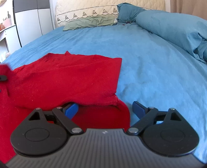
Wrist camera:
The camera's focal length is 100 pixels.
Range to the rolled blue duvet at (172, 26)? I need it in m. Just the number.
0.303

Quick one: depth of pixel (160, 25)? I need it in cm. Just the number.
40.4

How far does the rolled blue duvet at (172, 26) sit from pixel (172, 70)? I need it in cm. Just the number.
30.6

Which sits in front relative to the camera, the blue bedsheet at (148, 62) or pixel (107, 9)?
blue bedsheet at (148, 62)

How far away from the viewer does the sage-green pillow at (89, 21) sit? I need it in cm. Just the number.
87.9

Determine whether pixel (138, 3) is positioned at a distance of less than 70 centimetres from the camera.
No

